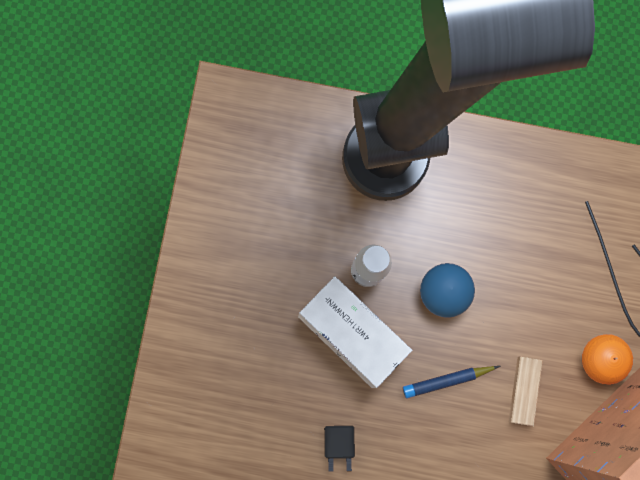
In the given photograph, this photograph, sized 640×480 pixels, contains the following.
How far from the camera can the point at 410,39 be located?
2212 mm

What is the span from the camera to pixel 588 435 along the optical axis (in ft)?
4.296

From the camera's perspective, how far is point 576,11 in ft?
2.216

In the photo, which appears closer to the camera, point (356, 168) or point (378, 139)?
point (378, 139)

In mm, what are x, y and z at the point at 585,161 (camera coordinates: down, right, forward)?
(-101, 340, 1429)

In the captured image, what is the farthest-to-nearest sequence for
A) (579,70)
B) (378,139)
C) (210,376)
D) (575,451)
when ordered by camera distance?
(579,70) → (210,376) → (575,451) → (378,139)

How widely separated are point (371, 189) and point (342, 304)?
6.18 inches

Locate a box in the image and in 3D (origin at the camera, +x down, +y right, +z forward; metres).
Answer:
[354,333], at (0.110, 0.041, 1.311)

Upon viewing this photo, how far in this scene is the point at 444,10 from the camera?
2.205ft

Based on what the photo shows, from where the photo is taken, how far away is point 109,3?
220.0 centimetres

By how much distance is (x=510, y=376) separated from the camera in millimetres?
1390

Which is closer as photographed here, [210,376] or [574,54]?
[574,54]

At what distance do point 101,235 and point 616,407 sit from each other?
45.05 inches

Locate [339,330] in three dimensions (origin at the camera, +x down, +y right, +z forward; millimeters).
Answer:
(106, 23, 1311)

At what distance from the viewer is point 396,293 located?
1.399 metres

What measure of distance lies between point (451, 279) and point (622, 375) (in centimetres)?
23.8

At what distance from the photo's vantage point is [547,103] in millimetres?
2205

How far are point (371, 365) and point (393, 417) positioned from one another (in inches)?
4.20

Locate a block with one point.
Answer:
[525, 391]
